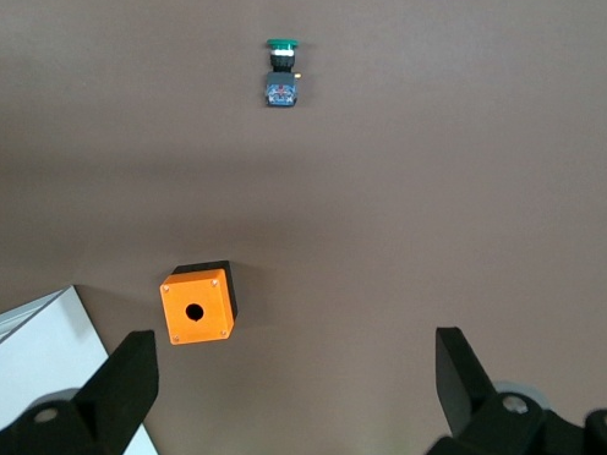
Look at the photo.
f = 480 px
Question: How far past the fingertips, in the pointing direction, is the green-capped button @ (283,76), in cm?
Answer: 41.3cm

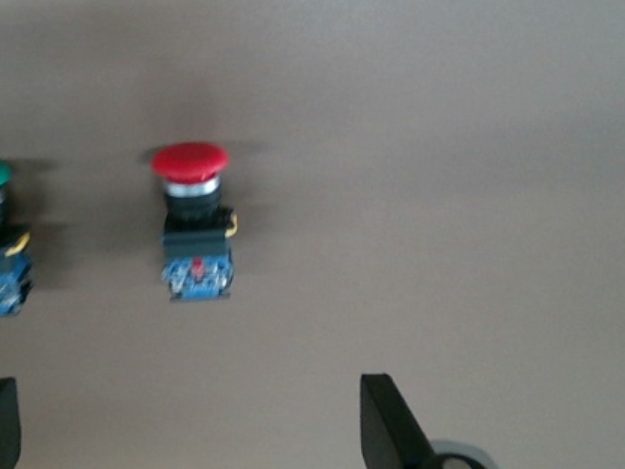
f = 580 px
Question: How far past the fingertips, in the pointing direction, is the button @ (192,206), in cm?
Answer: 13.7cm

